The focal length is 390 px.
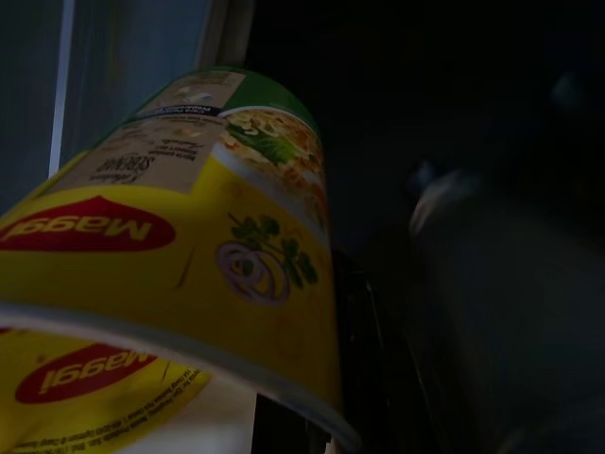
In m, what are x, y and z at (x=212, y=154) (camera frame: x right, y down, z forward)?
(-0.018, -0.014, 0.073)

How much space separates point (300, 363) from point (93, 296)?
32mm

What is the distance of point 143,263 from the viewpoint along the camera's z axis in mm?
60

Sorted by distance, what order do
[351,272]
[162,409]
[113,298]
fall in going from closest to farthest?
[113,298] < [351,272] < [162,409]

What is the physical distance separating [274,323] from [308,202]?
0.093ft

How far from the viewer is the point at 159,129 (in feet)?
0.260

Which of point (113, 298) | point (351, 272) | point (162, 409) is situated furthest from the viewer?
point (162, 409)

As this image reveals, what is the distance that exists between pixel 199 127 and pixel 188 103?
0.014 metres

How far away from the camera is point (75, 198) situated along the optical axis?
0.064 meters

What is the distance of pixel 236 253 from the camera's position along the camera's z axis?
63mm

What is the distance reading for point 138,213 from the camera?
63 mm

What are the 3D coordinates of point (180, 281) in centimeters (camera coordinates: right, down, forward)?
(-2.0, 0.9, 6.0)

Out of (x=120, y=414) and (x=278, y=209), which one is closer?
(x=278, y=209)

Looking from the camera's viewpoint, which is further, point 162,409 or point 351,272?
point 162,409

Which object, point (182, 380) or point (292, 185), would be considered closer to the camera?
point (292, 185)

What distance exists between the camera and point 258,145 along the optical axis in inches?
3.24

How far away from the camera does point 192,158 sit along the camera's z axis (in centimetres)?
7.1

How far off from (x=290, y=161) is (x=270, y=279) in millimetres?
32

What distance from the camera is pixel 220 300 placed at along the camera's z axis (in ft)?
0.202

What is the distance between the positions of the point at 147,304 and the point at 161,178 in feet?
0.072

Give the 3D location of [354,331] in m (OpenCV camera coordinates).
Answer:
(0.009, 0.019, 0.068)

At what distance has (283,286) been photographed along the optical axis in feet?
0.208

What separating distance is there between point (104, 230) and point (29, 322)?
1.7 centimetres
